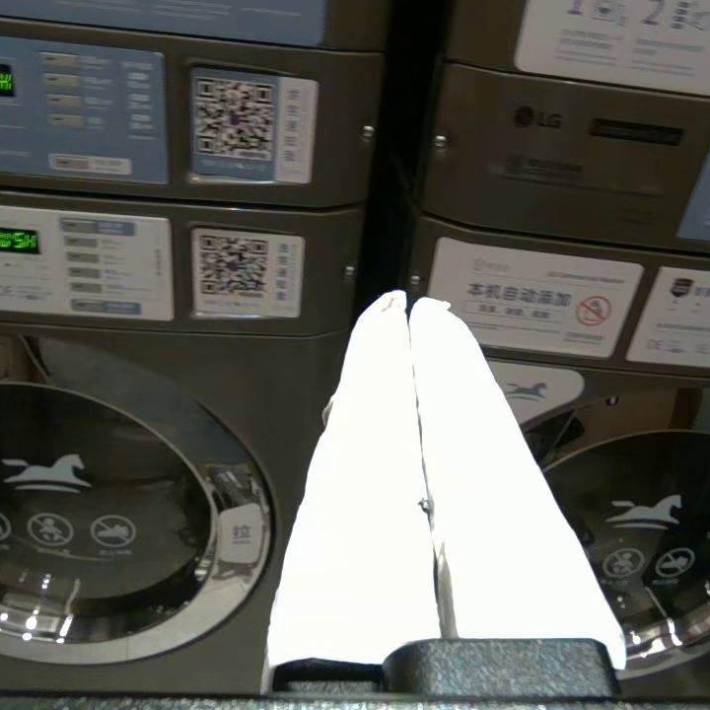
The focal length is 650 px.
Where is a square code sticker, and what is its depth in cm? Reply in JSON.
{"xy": [249, 264], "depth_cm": 60.9}
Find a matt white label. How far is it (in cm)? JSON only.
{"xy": [538, 302], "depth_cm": 62.7}
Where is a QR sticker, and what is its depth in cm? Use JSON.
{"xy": [236, 116], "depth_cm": 53.3}
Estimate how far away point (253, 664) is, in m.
0.947
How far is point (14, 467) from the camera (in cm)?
75.1
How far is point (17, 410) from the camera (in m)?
0.705
